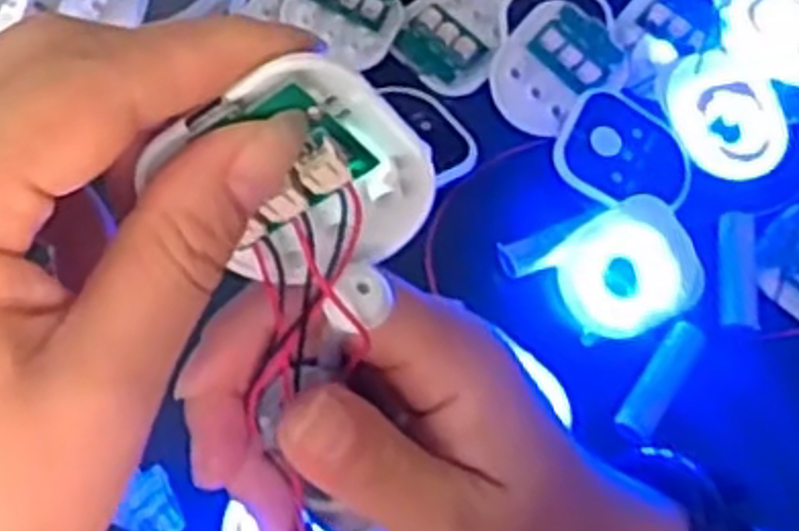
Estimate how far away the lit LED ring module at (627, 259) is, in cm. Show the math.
Opposite edges: (561, 303), (691, 238)
Real span ~ 5.7 cm
Span in pixels = sqrt((691 - 561)**2 + (303 - 238)**2) = 145 px
Focal length ~ 1170 px
Depth = focal length * real span / span in pixels = 1170 * 5.7 / 145 = 46.0 cm
